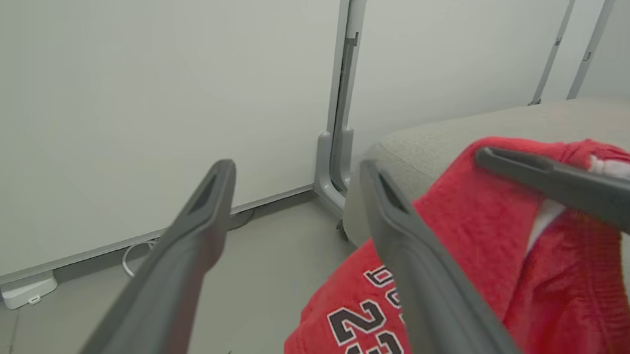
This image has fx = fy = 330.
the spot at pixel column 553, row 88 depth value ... 1283 mm
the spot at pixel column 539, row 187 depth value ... 139 mm
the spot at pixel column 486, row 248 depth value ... 149 mm
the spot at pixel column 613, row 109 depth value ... 819 mm
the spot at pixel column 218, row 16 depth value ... 585 mm
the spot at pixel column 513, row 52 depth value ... 1135 mm
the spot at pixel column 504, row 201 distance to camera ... 149 mm
